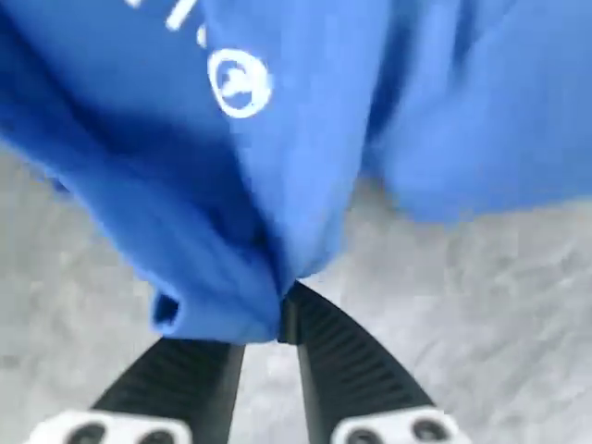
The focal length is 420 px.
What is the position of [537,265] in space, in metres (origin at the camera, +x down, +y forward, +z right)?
(0.019, 0.168, 0.098)

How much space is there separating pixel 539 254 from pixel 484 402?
8.2 centimetres

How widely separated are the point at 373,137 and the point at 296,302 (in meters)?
0.06

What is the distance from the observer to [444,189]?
0.14 meters

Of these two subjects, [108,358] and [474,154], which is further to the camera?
[108,358]

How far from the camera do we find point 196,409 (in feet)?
0.27

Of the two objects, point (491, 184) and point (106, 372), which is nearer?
point (491, 184)

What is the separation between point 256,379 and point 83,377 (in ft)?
0.26

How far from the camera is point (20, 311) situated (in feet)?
0.58

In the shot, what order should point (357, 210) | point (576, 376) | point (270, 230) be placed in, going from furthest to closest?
point (576, 376), point (357, 210), point (270, 230)

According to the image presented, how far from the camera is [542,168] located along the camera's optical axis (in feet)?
0.45

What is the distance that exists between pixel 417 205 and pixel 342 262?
3.8cm

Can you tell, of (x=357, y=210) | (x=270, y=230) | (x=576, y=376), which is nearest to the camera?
(x=270, y=230)

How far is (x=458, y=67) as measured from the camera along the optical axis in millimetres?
124

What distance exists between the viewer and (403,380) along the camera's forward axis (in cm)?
8.8

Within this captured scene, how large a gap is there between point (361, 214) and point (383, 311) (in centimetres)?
4.6

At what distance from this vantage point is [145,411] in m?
0.08

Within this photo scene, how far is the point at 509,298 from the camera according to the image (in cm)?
17.4

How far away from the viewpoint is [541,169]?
0.450 feet

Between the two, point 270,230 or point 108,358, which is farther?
point 108,358

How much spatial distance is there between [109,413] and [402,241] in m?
0.12

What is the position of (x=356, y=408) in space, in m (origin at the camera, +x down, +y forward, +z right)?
(0.037, 0.082, 0.013)

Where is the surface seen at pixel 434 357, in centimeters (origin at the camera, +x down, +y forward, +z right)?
(6.2, 18.8, 6.4)
